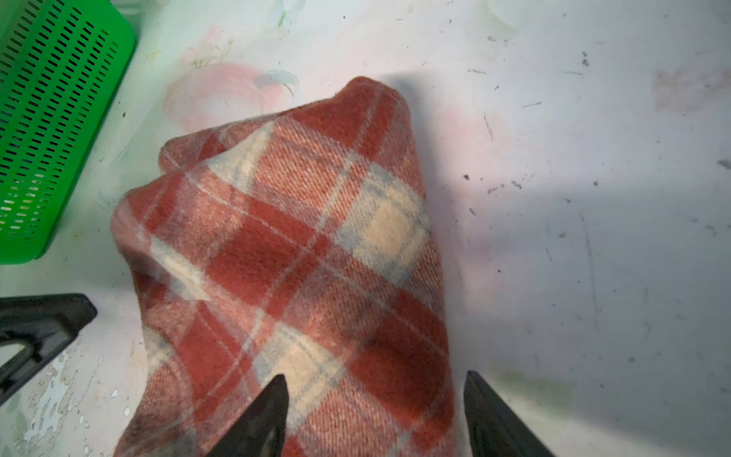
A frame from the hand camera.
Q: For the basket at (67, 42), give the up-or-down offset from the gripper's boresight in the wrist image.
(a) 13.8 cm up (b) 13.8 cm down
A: a
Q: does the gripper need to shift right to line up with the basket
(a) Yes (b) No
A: b
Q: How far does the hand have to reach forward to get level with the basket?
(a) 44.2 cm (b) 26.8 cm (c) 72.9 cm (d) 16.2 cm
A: b
